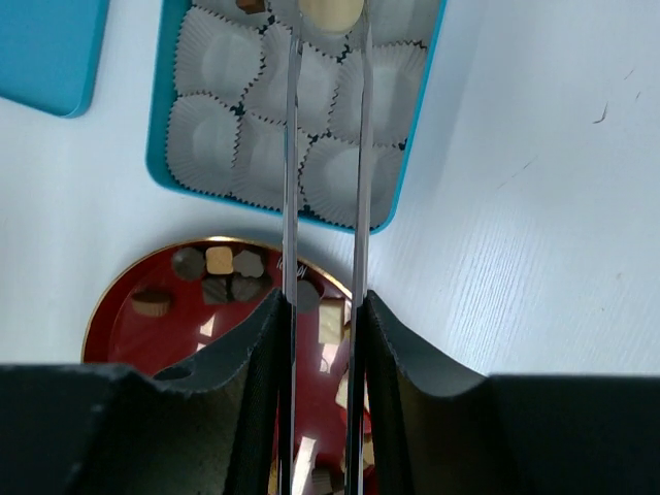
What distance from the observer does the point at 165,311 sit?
0.354 m

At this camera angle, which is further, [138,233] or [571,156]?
[138,233]

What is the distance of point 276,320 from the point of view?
4.38 inches

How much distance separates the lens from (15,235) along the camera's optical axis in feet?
1.260

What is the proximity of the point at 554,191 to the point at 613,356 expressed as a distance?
14.1 cm

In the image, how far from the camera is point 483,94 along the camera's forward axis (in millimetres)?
294

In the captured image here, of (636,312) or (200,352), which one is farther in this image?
(636,312)

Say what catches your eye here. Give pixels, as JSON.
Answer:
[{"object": "cream chocolate", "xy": [330, 12]}]

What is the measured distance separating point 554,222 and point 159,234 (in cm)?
32.7

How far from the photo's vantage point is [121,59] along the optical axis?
334mm

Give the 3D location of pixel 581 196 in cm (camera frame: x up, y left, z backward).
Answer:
(3.7, -18.5, -29.6)

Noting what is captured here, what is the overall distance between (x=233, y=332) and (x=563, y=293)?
0.296m

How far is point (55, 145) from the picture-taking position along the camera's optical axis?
35.9cm

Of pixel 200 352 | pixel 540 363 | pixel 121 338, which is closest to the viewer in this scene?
pixel 200 352

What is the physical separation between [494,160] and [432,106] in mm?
61

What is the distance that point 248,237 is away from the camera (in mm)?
346

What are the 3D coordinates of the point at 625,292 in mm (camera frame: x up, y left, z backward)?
(-35, -224, -305)

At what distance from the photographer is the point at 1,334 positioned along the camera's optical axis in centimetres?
41.1
